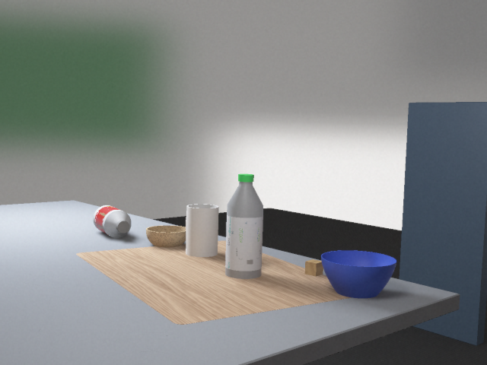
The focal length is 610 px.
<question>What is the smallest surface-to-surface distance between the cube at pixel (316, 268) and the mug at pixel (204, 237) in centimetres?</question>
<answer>~23 centimetres</answer>
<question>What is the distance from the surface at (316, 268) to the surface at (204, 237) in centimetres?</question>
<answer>~27 centimetres</answer>
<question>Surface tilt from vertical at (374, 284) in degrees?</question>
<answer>~28°</answer>
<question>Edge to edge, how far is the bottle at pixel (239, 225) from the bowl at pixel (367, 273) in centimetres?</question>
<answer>~13 centimetres</answer>
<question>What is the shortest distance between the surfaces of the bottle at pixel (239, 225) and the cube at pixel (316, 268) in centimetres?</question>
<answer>~9 centimetres</answer>
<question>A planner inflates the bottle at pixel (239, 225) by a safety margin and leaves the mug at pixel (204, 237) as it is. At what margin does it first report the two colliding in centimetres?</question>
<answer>~13 centimetres</answer>
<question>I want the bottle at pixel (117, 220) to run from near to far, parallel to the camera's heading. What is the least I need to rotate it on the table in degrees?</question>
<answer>~30°</answer>
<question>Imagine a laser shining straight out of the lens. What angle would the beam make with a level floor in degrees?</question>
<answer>~5°</answer>
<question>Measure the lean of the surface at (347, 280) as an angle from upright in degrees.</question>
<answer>~24°</answer>
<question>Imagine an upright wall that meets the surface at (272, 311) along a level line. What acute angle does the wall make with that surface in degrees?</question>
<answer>~90°</answer>
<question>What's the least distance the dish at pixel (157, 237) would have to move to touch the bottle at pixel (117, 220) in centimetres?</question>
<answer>~5 centimetres</answer>
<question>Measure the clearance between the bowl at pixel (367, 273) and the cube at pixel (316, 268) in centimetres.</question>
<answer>~6 centimetres</answer>
